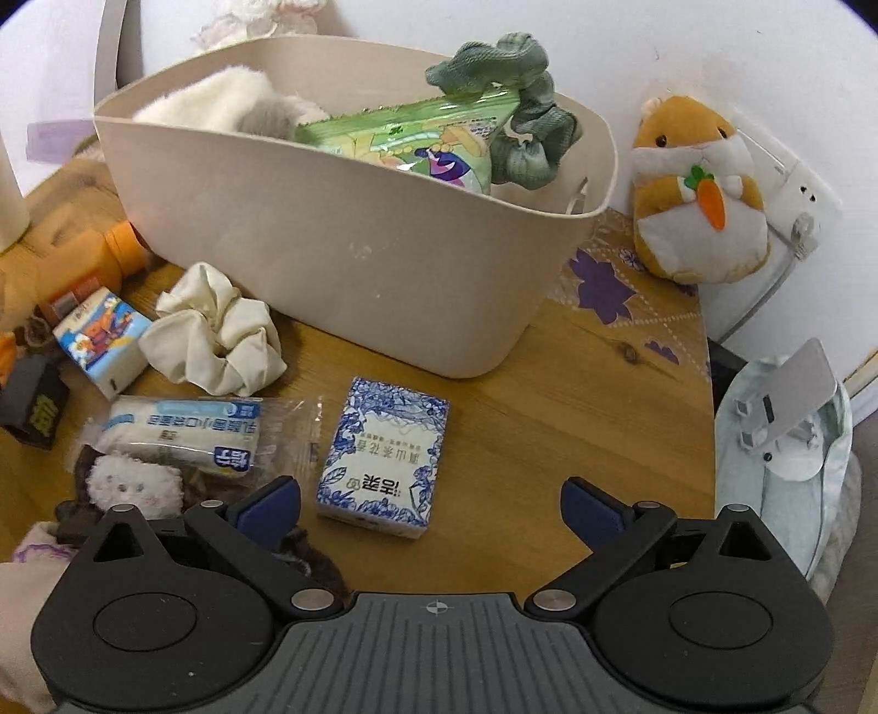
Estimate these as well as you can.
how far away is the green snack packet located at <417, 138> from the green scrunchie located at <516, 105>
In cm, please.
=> About 5.1cm
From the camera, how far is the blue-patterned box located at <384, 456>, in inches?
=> About 6.5in
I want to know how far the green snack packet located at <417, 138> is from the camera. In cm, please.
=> About 16.8cm
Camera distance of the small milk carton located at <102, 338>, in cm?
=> About 15.8cm
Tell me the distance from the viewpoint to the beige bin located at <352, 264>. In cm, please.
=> About 15.9cm
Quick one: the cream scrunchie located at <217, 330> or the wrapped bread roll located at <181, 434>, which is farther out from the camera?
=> The cream scrunchie
